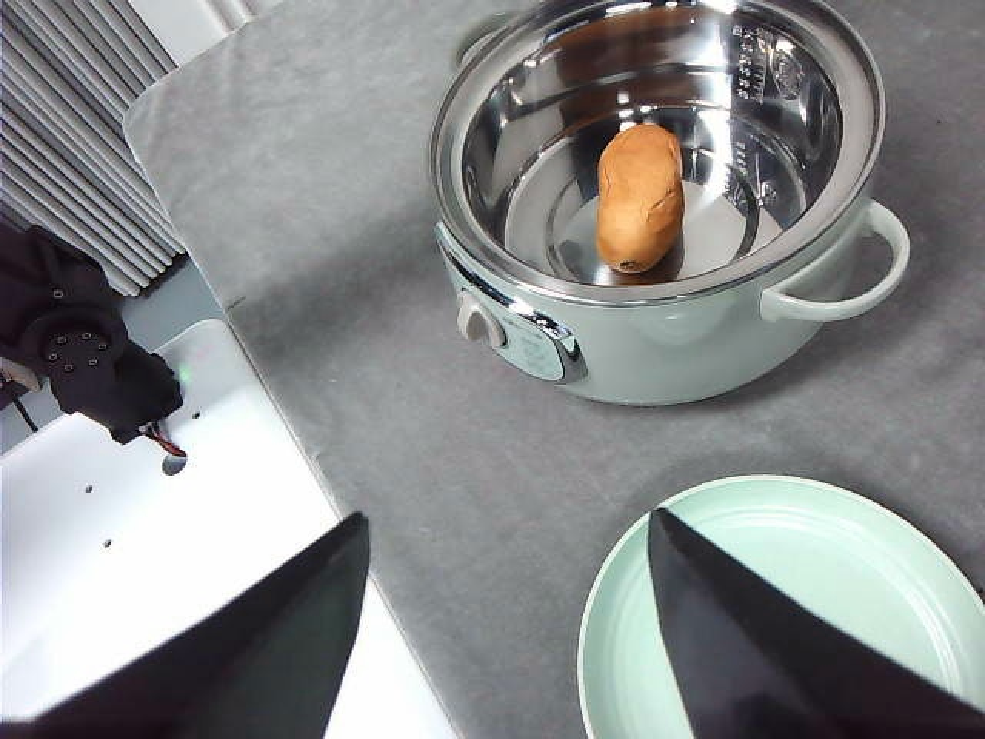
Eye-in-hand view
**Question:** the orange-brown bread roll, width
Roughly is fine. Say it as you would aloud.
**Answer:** forty-nine millimetres

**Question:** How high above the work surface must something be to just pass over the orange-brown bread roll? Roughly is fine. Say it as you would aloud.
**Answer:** one hundred four millimetres

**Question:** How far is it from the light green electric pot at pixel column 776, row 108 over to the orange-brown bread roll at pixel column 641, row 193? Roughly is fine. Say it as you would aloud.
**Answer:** one hundred millimetres

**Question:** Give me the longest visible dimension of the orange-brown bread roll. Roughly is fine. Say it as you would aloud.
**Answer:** eighty-eight millimetres

